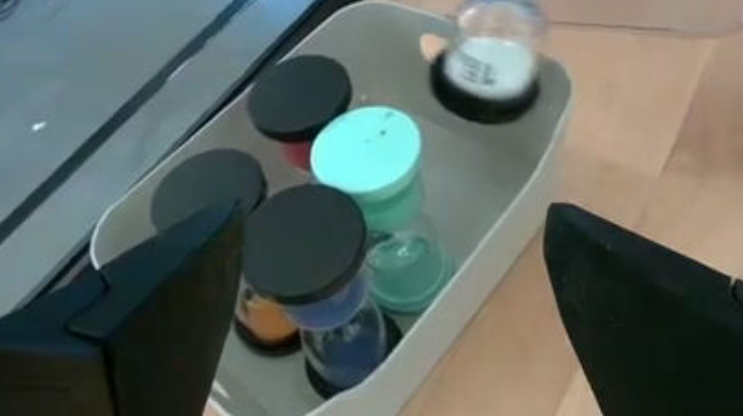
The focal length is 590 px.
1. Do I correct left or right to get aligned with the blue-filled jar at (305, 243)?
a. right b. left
b.
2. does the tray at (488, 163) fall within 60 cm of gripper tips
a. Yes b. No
a.
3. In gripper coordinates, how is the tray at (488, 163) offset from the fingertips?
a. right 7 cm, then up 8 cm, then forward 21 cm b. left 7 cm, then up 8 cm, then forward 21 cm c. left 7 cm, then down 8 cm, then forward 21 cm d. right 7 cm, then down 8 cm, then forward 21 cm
d.
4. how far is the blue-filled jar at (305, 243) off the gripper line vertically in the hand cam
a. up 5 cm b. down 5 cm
b.
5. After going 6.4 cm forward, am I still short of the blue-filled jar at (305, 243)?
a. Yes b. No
a.
